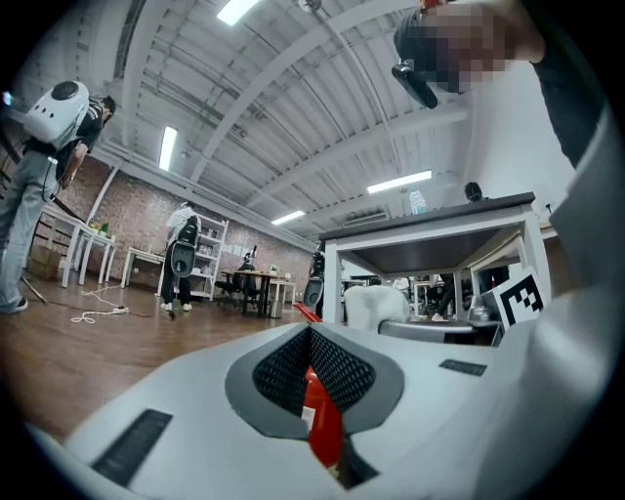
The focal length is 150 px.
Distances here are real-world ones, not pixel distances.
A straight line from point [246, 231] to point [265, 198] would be 1.46 metres long.
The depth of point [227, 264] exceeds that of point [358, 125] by 1.90 metres.
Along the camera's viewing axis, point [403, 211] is 4.46 metres out.
